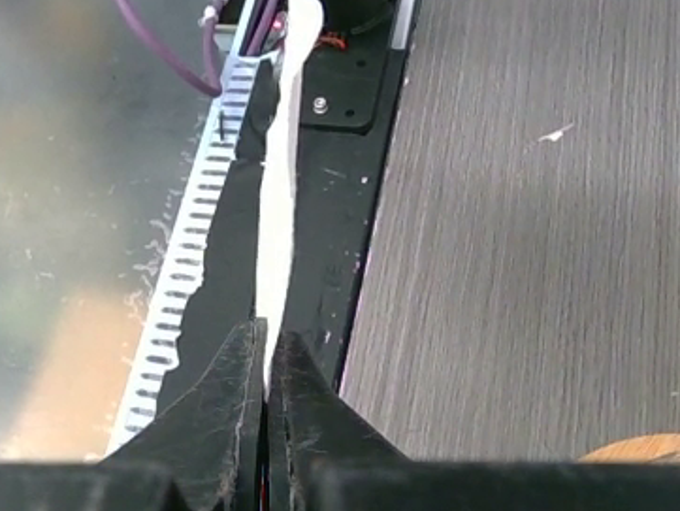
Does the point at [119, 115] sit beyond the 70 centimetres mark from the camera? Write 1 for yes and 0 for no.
0
